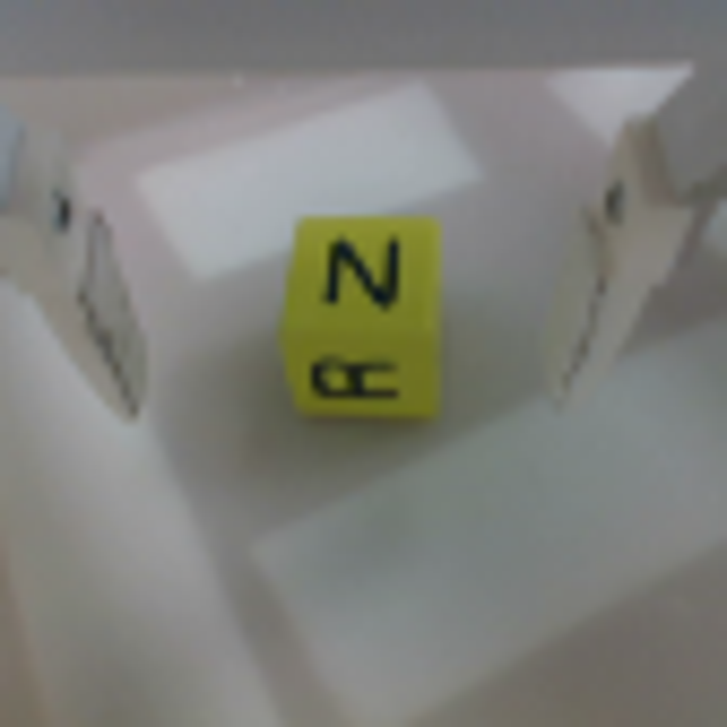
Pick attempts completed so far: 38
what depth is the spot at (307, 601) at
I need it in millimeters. 197
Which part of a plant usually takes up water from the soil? The roots
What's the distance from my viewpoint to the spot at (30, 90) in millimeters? 304
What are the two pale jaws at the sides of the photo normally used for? They are used to grip and pick up objects.
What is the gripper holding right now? Nothing, its jaws are open.
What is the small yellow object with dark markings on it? It is a cube-shaped block with letters on its faces.
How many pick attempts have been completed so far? So far, 38 pick attempts have been completed.
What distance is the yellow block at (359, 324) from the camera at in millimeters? 191
